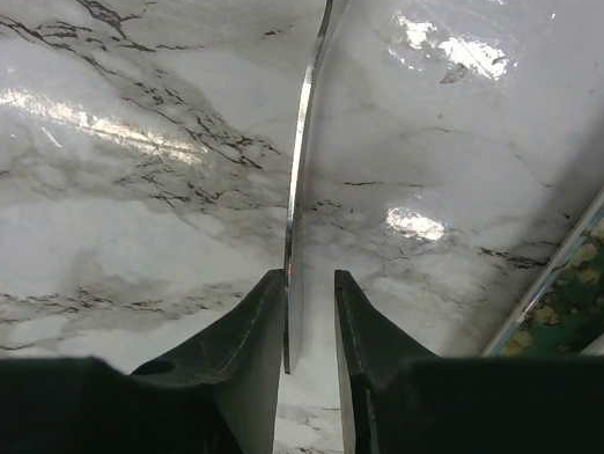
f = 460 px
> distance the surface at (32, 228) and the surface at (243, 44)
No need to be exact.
104 millimetres
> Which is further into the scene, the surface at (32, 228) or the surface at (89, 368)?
the surface at (32, 228)
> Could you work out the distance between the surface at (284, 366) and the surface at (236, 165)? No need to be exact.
90 millimetres
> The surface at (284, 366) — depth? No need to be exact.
193 millimetres
